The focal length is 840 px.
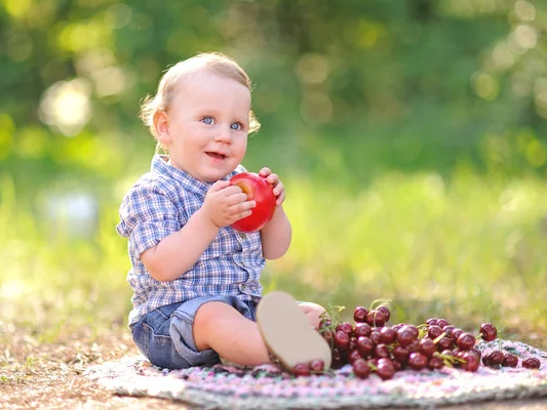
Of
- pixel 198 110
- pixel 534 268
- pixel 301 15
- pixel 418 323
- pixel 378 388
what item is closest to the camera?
pixel 378 388

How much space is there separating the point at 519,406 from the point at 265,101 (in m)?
8.32

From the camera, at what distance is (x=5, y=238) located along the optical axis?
14.3 ft

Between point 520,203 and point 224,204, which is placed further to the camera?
point 520,203

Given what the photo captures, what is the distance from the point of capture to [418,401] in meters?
1.92

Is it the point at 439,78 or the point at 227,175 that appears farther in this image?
the point at 439,78

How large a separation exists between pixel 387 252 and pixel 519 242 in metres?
0.70

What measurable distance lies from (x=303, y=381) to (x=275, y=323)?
0.51 ft

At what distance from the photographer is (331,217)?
475 centimetres

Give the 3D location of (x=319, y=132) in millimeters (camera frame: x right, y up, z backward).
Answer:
(532, 833, -9707)

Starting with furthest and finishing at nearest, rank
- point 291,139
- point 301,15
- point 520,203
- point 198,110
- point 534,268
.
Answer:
point 301,15 > point 291,139 > point 520,203 > point 534,268 > point 198,110

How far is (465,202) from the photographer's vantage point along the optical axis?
4944 mm

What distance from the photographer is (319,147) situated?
7.77 metres

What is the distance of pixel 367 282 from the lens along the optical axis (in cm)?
383

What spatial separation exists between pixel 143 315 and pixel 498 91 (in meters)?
6.81

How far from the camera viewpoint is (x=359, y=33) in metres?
12.1

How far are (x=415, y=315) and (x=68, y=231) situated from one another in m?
2.64

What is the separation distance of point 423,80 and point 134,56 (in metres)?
3.33

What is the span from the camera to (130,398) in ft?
7.03

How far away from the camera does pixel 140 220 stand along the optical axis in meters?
2.36

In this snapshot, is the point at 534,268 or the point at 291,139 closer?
the point at 534,268

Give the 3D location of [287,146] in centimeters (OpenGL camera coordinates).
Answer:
(14, 57, -813)

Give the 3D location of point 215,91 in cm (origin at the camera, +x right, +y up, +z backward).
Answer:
(-17, 33, -242)
